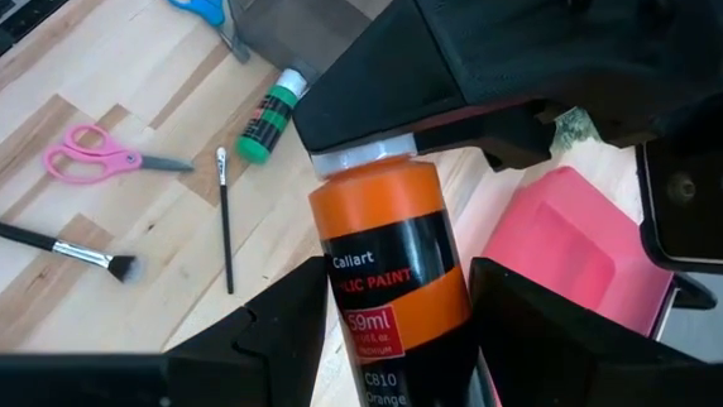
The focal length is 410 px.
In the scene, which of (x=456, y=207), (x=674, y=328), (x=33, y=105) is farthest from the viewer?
(x=674, y=328)

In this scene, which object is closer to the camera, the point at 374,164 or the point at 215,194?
the point at 374,164

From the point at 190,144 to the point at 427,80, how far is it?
0.37 m

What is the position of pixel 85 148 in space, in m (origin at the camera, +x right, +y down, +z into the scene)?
(-0.254, -0.051, 0.376)

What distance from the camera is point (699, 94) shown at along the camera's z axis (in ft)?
0.24

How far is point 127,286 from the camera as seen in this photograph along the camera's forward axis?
36.8 centimetres

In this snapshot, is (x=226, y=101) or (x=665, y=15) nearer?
(x=665, y=15)

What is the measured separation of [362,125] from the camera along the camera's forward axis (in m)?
0.09

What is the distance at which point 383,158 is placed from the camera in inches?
3.65

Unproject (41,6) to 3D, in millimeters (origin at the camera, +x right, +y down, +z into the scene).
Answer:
(-305, -187, 389)

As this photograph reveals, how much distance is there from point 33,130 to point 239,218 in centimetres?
19.7

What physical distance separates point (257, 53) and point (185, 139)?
12.2 centimetres

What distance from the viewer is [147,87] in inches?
15.90

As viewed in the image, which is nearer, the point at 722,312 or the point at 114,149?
the point at 114,149

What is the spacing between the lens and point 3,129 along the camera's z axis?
36.3 cm

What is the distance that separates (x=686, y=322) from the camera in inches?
65.48

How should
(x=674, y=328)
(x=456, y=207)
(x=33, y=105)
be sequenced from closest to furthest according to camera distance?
1. (x=33, y=105)
2. (x=456, y=207)
3. (x=674, y=328)

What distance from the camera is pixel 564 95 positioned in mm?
89

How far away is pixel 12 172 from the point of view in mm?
359

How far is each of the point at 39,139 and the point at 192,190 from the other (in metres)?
0.14

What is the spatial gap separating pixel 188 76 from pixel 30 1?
6.03 inches

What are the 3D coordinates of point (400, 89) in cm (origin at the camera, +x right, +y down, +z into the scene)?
(0.8, -2.4, 8.6)

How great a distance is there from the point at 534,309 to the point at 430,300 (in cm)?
2.2
